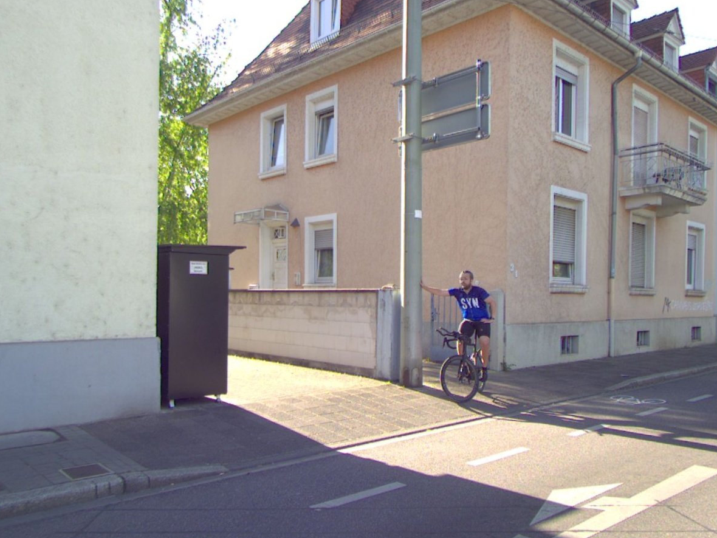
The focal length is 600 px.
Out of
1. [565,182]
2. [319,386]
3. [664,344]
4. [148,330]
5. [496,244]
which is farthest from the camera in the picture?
[664,344]

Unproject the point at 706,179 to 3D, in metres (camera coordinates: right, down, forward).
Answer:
(9.46, -2.34, 17.52)

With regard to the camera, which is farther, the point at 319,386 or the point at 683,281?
the point at 683,281

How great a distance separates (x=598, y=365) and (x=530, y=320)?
177 centimetres

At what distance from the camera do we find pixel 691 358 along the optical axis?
49.3ft

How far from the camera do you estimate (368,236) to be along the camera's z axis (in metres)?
15.2

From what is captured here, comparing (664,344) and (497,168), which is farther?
(664,344)

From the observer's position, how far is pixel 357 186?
50.9ft

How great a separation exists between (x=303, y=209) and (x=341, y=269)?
7.48 feet

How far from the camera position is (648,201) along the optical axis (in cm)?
1624

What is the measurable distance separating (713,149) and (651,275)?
6036 mm

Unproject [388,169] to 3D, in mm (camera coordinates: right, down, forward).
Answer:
(691, -2291, 14817)

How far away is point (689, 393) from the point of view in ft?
33.5

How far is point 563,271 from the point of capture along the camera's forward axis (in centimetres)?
1471

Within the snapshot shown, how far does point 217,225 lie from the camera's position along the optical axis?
20284mm

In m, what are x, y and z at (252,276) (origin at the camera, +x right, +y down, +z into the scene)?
(-3.35, 0.25, 18.80)

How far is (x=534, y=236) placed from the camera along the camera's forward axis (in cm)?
1313

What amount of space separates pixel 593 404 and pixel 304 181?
10.3m

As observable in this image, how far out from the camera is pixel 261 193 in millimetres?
18523

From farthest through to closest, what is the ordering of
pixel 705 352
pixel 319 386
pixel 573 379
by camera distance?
pixel 705 352
pixel 573 379
pixel 319 386

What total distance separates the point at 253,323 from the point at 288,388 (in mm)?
4317

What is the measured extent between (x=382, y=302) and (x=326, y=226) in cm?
685

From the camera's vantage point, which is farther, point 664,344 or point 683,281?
point 683,281
